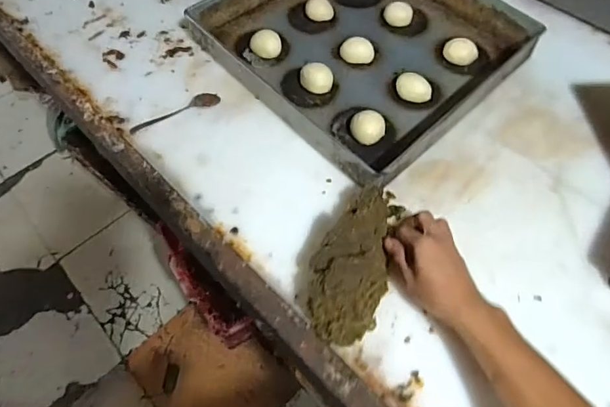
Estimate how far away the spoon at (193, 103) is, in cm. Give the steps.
Edges: (129, 129), (220, 97)
Actual size across the line of sight ≈ 14.0 cm
Apparent size = √((220 - 129)² + (129 - 97)²) = 96 px
Focal length ≈ 460 px
Distance = focal length · actual size / apparent size = 460 · 14.0 / 96 = 67.1 cm
